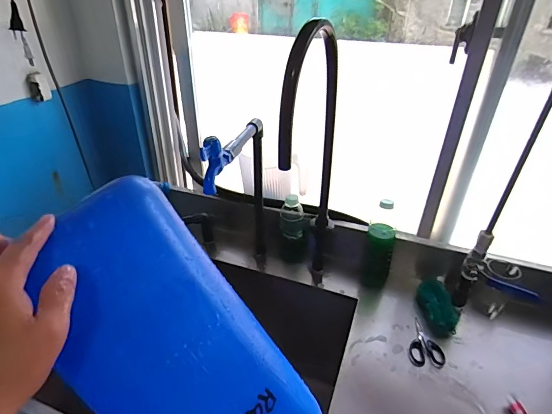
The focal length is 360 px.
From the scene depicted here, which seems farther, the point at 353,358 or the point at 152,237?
the point at 353,358

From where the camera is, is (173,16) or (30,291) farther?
(173,16)

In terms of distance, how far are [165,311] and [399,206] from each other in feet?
2.404

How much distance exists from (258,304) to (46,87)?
0.726 metres

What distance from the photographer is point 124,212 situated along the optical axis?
345 mm

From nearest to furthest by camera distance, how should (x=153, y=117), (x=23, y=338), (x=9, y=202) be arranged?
(x=23, y=338)
(x=9, y=202)
(x=153, y=117)

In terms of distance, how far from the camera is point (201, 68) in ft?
3.154

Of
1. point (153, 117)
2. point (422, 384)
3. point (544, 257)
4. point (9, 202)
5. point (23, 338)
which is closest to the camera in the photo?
point (23, 338)

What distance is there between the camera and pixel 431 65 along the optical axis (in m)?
0.749

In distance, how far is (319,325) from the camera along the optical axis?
2.943 feet

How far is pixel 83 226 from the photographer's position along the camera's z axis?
0.318 meters

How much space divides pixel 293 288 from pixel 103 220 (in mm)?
631

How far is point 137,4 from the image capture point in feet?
2.827

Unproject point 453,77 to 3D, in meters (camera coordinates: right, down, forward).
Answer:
(0.351, -0.257, 0.721)

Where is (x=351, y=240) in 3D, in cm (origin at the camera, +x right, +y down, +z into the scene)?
(18.1, 8.0, 87.6)

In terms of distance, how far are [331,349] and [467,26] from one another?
75.4 centimetres

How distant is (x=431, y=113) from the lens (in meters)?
0.786

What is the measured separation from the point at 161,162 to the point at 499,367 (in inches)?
39.68

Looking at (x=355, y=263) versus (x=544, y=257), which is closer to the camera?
(x=355, y=263)

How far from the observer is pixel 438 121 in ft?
2.564

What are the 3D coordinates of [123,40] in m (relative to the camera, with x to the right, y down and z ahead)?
(-0.369, -0.401, 0.879)

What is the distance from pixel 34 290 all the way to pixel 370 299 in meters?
0.752

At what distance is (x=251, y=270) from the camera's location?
90.7cm
